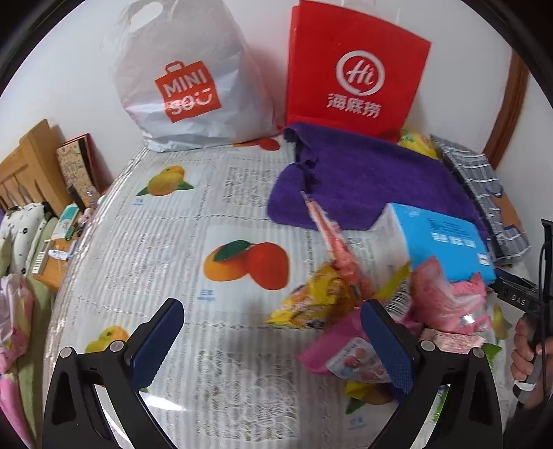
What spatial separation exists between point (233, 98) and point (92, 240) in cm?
27.9

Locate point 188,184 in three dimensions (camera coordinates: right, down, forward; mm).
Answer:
(-115, -75, 267)

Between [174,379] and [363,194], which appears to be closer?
[174,379]

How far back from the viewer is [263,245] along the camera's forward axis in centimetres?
21.6

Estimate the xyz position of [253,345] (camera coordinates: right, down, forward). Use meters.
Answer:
(-0.016, 0.085, 0.156)

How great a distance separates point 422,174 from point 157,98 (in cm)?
49.4

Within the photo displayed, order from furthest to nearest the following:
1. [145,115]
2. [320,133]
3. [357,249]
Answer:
[320,133]
[145,115]
[357,249]

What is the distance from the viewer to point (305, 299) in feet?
0.454

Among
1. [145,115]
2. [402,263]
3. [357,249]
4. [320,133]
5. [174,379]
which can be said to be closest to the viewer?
[174,379]

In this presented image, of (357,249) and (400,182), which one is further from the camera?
(400,182)

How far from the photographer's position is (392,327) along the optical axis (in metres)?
0.076

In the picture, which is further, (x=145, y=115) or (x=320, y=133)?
(x=320, y=133)

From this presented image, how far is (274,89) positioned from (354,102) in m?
0.176

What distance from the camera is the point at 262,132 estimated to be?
344 mm

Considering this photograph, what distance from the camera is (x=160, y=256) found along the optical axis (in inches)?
7.83

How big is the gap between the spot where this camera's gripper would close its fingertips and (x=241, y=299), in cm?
5.9

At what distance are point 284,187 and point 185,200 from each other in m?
0.125

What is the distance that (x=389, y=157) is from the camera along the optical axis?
0.341 m

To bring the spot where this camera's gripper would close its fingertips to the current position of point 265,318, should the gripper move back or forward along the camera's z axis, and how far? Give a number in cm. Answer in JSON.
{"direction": "forward", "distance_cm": 4.0}

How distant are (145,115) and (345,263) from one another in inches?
14.17

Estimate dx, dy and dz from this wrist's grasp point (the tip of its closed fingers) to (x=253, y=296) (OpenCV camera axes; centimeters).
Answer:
(-1.7, 1.5, 5.2)

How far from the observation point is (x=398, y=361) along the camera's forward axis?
63mm

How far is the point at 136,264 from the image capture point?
0.190 meters

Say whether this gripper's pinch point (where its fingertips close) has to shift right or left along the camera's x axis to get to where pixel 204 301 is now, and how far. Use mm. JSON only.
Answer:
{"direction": "left", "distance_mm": 61}

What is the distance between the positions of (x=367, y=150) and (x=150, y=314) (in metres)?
0.412

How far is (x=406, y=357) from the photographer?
58mm

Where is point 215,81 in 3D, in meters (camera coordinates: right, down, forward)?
(-0.081, -0.225, 0.231)
